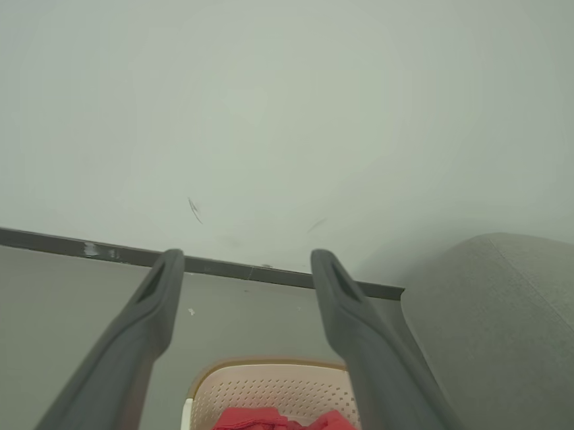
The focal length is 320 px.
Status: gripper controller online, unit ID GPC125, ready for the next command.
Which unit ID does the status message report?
Unit ID GPC125

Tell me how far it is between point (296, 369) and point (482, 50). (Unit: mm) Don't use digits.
Five hundred forty-five millimetres.

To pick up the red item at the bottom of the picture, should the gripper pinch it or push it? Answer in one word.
Pinch

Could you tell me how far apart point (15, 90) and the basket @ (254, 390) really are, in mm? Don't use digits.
Five hundred sixty-five millimetres.

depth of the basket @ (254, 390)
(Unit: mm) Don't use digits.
Four hundred fifty-three millimetres.

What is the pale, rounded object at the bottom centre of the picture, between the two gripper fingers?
It is an open basket with small holes in its side.

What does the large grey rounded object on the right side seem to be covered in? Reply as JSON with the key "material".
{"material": "fabric"}

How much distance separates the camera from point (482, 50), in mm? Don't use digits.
Five hundred one millimetres.

